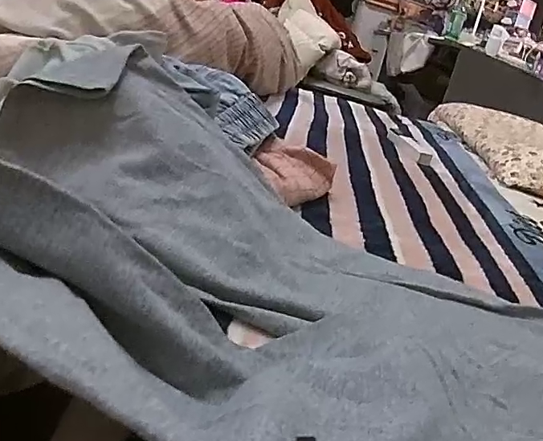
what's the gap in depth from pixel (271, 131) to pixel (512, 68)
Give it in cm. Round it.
Around 88 centimetres.
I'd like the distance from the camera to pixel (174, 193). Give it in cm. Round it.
Around 36 centimetres.
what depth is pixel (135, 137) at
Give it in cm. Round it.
Around 37 centimetres.
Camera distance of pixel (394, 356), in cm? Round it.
Around 26 centimetres.
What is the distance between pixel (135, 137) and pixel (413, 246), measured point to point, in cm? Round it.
Around 31 centimetres.
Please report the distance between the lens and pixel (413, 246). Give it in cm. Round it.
Around 51 centimetres.
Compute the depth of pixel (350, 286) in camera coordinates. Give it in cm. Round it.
Around 36 centimetres.
